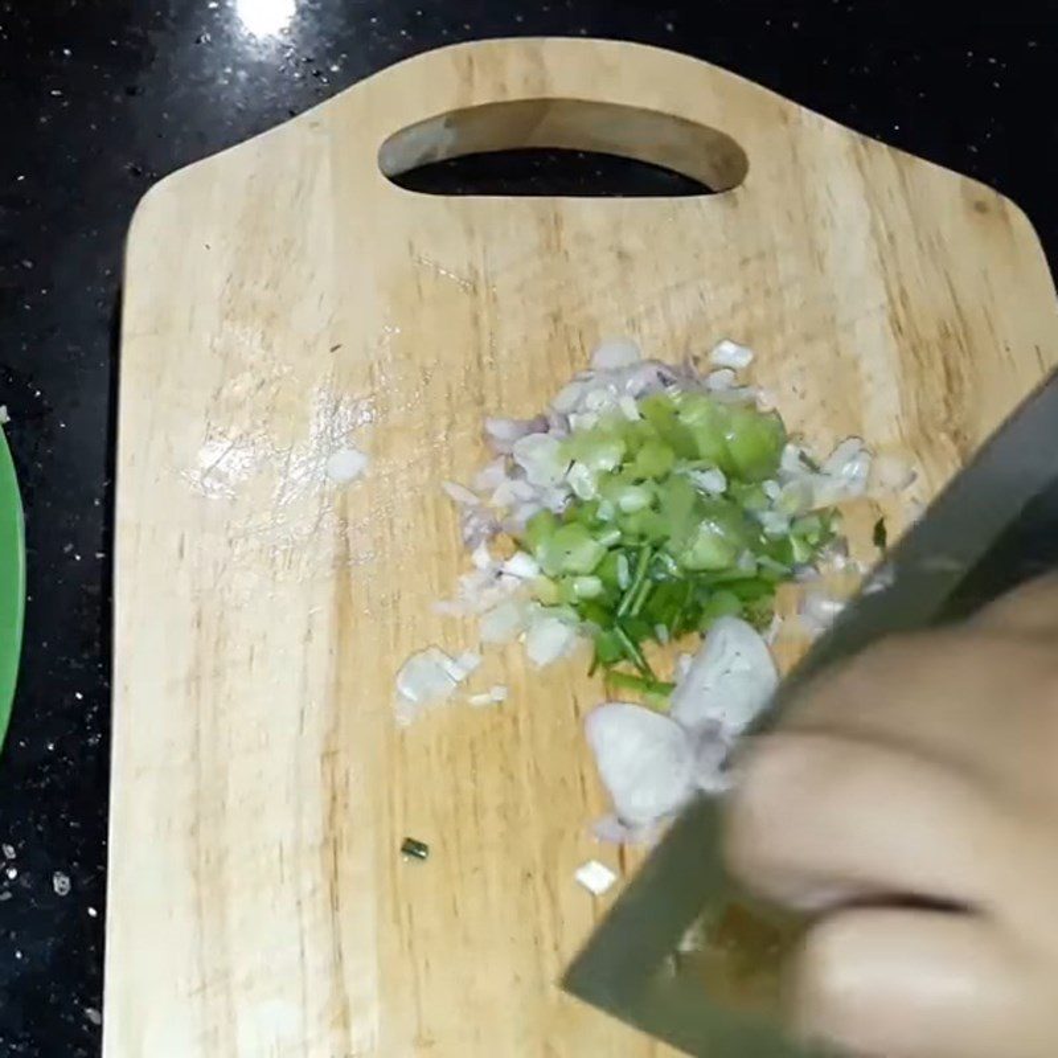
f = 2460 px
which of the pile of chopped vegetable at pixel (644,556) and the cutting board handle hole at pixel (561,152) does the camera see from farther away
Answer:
Looks like the cutting board handle hole.
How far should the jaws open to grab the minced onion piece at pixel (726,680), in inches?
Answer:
About 0.8 inches across.
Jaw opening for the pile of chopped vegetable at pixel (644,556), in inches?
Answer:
I'd estimate 4.7 inches.
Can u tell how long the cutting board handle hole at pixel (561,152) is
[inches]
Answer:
About 3.8 inches, I think.
